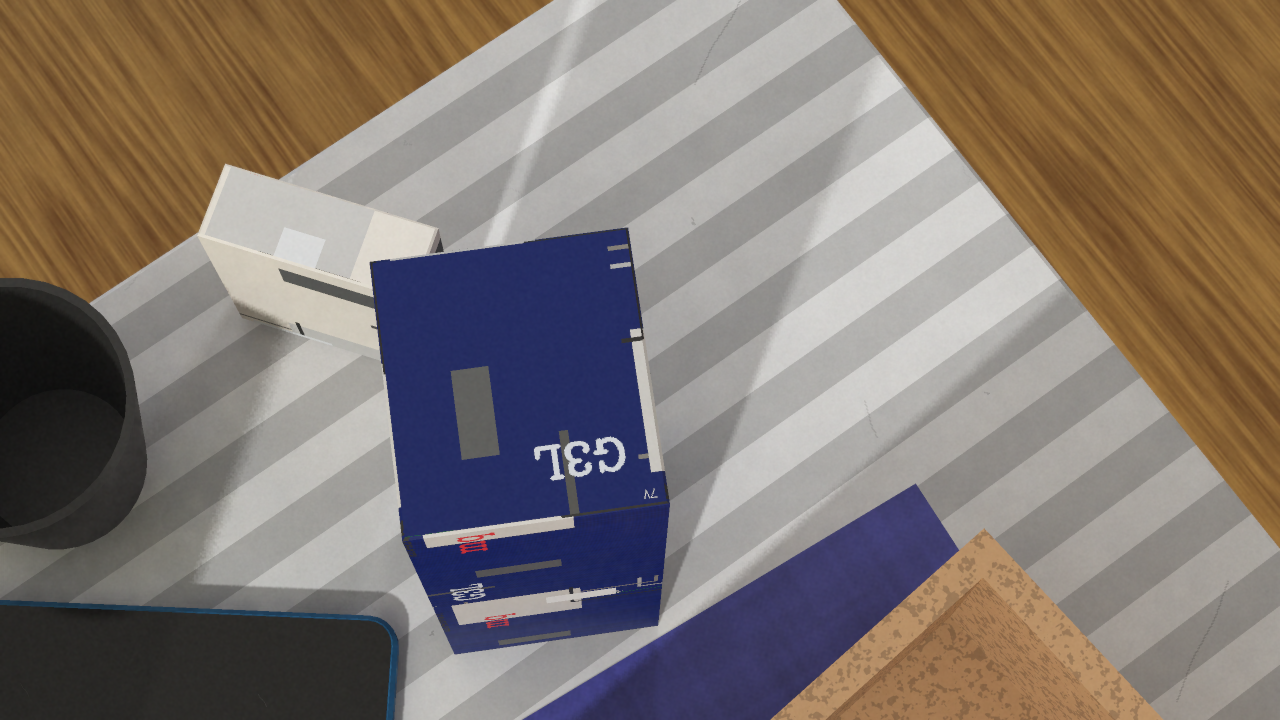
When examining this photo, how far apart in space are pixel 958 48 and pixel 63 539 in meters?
1.104

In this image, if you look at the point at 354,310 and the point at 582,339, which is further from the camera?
the point at 354,310

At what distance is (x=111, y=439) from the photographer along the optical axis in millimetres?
782

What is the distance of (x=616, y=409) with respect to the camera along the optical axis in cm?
59.1

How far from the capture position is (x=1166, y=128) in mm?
1699

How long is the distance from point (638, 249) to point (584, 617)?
14.4 cm

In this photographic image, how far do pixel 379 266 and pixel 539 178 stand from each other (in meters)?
0.219

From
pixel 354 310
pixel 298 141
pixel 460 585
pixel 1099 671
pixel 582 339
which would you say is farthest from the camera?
pixel 298 141

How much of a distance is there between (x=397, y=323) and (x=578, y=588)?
0.123 metres

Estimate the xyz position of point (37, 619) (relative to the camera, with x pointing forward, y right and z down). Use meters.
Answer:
(0.760, -0.201, 0.087)

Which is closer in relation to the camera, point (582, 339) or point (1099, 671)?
point (582, 339)

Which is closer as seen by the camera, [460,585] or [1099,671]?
[460,585]

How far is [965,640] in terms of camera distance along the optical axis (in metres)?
0.766

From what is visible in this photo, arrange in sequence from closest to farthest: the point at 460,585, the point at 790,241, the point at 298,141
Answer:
1. the point at 460,585
2. the point at 790,241
3. the point at 298,141

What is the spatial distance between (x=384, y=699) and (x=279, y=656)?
38 mm

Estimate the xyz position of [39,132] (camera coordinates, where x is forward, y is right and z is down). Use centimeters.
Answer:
(169.1, -44.6, -16.9)

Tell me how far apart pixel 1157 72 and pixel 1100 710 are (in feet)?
3.596

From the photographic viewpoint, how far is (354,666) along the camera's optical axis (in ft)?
2.484

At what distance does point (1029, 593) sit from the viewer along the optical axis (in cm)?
69.8

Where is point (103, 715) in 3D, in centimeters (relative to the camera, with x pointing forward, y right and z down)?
(75.2, -17.7, 11.7)

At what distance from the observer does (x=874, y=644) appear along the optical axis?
0.693 meters

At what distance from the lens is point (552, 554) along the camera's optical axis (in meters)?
0.626

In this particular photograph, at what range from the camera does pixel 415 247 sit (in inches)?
28.04
